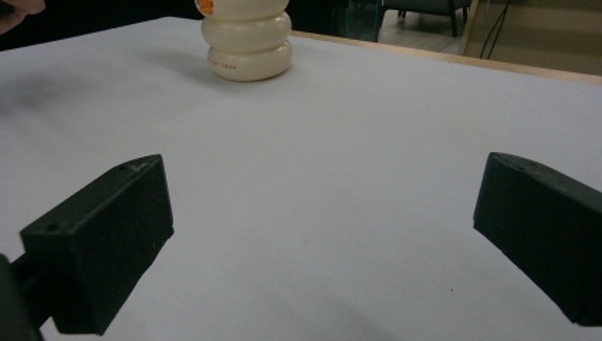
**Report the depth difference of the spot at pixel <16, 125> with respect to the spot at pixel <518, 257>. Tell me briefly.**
Around 21.4 centimeters deeper.

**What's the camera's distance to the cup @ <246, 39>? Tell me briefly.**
Estimated at 32.3 centimeters.

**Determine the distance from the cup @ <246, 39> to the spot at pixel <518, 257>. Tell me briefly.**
About 31.4 centimeters.

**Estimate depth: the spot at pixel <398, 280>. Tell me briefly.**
14.8 centimeters or so.

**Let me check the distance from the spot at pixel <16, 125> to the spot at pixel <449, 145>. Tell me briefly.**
Roughly 39.3 centimeters.

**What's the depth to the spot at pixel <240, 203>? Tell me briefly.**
Somewhere near 19.6 centimeters.

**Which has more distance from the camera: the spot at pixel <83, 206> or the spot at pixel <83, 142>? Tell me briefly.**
The spot at pixel <83, 142> is the more distant one.

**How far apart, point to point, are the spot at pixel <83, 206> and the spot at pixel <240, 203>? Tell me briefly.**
13.6 centimeters

